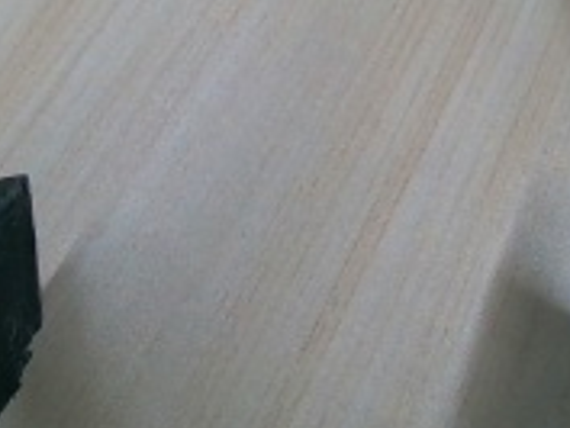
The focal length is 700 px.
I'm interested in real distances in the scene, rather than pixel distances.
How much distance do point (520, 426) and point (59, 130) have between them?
0.283 ft

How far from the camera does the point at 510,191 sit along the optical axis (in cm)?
11.8

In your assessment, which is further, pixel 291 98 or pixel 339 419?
pixel 291 98

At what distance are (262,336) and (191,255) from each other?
1.7 centimetres

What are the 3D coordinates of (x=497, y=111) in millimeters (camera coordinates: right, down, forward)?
(37, -18, 124)

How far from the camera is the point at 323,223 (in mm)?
114

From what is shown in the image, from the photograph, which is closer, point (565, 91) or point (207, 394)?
point (207, 394)

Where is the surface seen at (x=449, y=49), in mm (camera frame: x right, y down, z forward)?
(30, -30, 129)

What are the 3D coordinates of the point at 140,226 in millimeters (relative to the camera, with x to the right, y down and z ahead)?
(-23, 2, 112)

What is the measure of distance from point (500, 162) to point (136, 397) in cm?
7.0

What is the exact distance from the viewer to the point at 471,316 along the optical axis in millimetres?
109

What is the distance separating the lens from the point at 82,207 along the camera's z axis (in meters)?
0.113

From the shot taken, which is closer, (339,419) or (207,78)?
(339,419)

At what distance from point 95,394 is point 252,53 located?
0.065 metres

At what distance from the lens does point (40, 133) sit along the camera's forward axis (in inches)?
4.63

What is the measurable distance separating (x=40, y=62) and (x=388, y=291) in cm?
7.3

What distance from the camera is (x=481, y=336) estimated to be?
0.107m

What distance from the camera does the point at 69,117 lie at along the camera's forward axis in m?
0.119

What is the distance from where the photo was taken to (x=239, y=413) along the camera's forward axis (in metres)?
0.101

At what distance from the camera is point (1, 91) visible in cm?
12.1

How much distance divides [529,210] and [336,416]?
4.6cm
